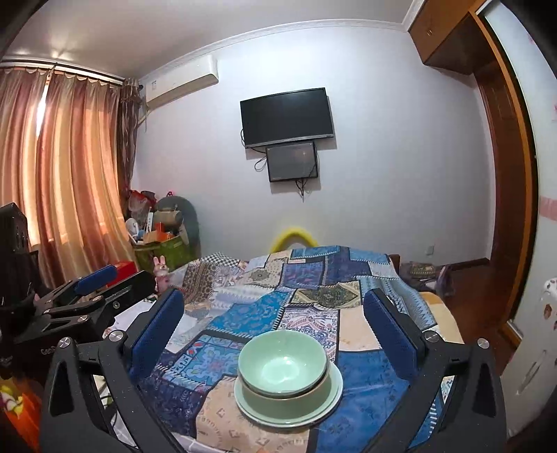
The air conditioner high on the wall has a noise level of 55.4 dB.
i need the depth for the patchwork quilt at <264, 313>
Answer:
62.6 cm
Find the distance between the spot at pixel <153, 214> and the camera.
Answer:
180.1 cm
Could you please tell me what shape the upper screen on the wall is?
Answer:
The upper screen on the wall is rectangular.
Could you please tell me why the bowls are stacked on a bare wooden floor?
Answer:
The bowls are actually stacked on a patchwork cover, not on a bare wooden floor.
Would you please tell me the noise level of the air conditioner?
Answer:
55.4 dB
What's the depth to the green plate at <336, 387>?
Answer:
28.7 cm
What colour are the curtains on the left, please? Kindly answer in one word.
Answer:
Orange
